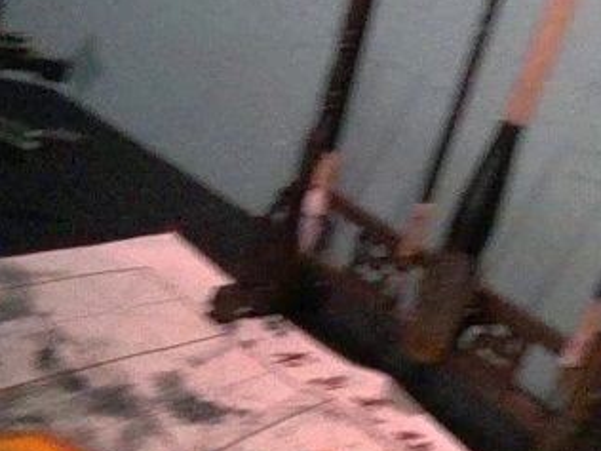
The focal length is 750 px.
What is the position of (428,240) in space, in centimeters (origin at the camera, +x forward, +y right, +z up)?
(58.1, 10.1, -1.2)

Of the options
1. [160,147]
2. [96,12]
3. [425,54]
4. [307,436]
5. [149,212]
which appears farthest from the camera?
[96,12]

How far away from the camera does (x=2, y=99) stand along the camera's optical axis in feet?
2.840

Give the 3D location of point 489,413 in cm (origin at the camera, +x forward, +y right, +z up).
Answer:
(48.2, 12.6, -12.6)

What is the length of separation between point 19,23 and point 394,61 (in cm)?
60.3

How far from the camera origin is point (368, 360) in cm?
51.6

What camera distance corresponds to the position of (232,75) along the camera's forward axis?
28.92 inches

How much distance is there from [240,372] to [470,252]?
6.64 inches

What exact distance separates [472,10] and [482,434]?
306mm

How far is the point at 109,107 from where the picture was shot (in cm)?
88.7

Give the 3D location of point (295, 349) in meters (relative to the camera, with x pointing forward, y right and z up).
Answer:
(0.509, -0.003, -0.085)

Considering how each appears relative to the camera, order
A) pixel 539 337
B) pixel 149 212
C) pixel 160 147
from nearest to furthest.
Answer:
pixel 539 337
pixel 149 212
pixel 160 147

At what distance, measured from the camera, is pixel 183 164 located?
797mm

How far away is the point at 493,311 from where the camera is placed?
1.331 ft

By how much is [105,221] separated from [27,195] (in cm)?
6.8

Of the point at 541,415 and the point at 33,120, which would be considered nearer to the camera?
the point at 541,415

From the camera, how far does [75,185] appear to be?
0.684 meters

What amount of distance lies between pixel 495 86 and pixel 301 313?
0.713 feet

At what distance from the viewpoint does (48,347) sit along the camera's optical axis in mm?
452

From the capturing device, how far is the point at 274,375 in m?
0.473

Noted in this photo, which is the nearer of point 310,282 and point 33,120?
point 310,282

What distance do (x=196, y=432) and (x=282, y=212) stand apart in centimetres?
17.0
